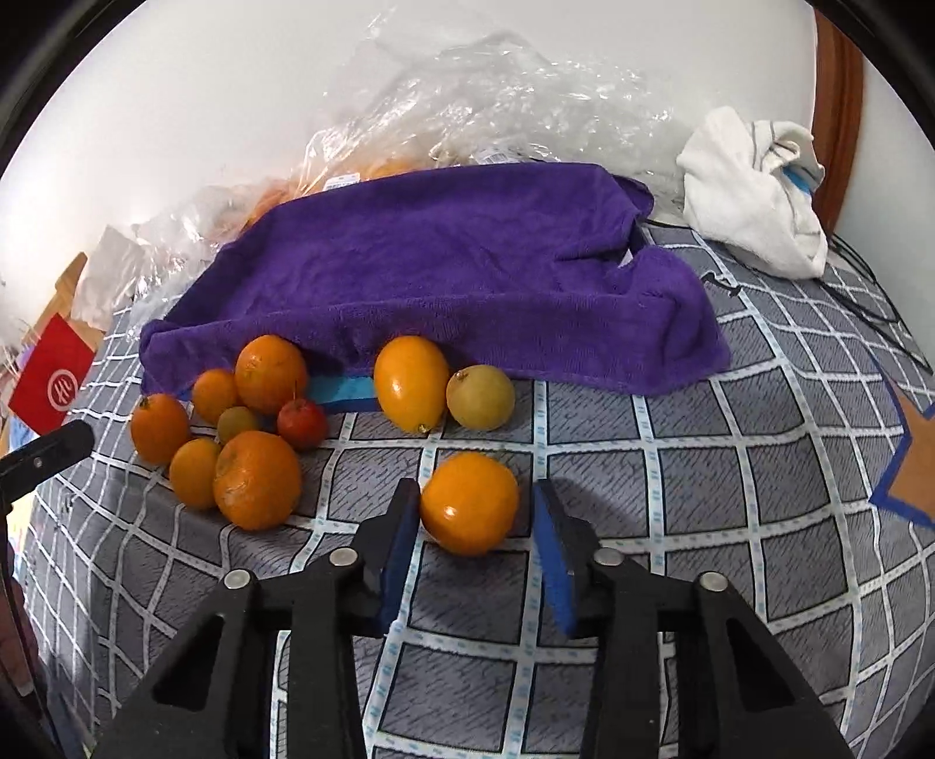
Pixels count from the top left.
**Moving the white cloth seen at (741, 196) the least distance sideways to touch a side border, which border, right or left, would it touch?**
Right.

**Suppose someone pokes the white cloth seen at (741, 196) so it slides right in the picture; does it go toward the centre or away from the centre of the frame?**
Away from the centre.

